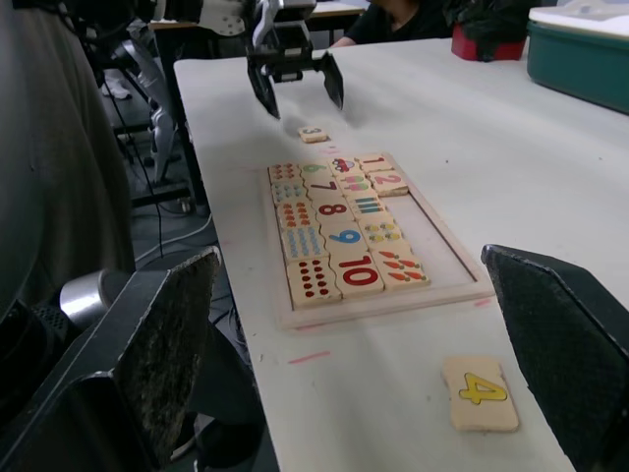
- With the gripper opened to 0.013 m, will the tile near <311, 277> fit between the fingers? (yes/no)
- No.
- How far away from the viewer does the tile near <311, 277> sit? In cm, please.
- I'd say 23.8 cm.
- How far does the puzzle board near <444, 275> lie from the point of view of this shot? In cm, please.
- Its depth is about 23.8 cm.
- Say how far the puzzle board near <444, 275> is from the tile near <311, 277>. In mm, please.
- I'd say 83 mm.
